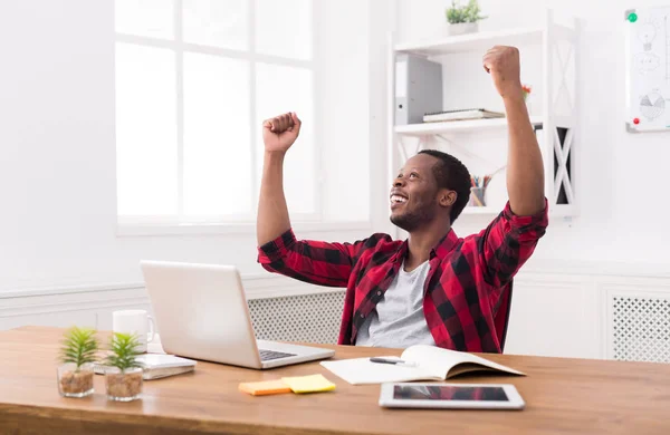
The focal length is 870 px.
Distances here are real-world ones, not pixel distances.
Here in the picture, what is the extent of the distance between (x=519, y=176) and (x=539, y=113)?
1.98 m

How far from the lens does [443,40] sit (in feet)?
12.7

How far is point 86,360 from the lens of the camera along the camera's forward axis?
1507 mm

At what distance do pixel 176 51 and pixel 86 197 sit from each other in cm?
83

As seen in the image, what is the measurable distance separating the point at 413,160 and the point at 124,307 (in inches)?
54.2

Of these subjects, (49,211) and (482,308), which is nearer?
(482,308)

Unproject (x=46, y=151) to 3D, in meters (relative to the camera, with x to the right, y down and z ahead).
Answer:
(-1.03, -0.24, 3.10)

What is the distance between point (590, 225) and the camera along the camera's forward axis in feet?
12.4

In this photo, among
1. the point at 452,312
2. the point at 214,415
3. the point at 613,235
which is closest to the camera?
the point at 214,415

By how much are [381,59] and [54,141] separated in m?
1.74

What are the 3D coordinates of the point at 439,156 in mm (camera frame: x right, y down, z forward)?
(298, -173, 2473)

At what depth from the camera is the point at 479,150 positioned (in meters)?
4.09

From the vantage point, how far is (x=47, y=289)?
3039mm

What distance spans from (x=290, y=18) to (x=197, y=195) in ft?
3.30

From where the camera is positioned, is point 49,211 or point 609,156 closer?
point 49,211

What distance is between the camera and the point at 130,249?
11.0 ft

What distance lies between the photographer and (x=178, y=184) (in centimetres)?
373

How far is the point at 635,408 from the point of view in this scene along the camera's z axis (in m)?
1.40

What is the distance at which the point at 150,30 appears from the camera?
11.9ft

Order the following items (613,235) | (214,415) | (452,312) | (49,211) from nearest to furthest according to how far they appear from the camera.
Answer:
(214,415) → (452,312) → (49,211) → (613,235)

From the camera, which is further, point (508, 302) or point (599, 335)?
point (599, 335)

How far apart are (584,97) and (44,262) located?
7.67 ft

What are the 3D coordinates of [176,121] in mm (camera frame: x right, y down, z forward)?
(-671, -410, 3684)
